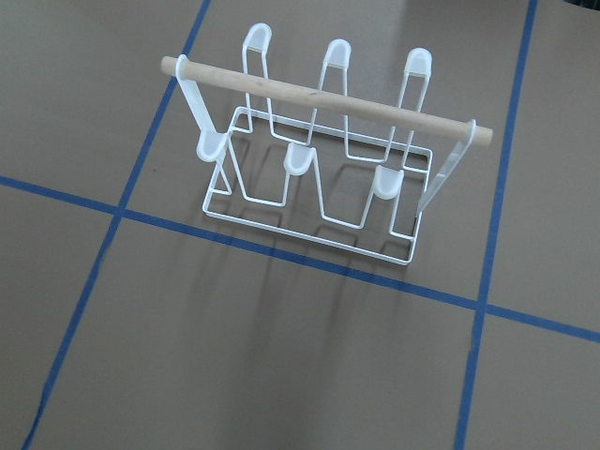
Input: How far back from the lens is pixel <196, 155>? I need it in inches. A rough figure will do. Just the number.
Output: 20
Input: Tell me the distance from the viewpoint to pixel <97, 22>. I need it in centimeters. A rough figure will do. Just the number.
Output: 55
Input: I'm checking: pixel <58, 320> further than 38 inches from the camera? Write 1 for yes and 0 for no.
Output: 0
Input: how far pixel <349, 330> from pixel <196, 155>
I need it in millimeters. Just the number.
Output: 259
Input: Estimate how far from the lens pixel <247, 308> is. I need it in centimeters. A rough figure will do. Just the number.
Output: 45
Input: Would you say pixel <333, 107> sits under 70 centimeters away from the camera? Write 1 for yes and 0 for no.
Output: 1
